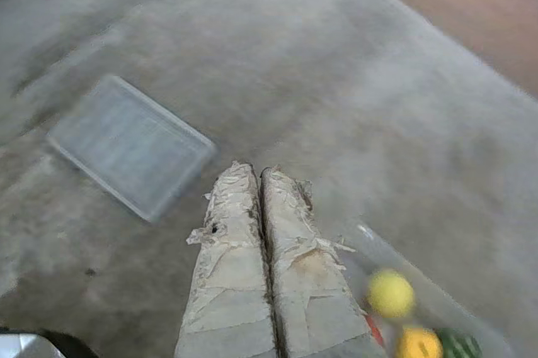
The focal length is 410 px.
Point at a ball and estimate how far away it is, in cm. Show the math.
Location: (389, 294)
Opposite edges: (383, 317), (398, 272)
Span in the image = sqrt((398 - 383)^2 + (317 - 272)^2) = 47 px
Actual span ≈ 6.7 cm
Depth = focal length * actual span / span in the image = 410 * 6.7 / 47 = 58.4 cm
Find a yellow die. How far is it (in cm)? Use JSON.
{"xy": [419, 350], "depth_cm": 55.3}
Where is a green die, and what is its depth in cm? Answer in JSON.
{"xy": [461, 351], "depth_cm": 54.8}
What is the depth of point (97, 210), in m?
0.72
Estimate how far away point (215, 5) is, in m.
0.85
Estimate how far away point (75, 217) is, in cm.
71.6
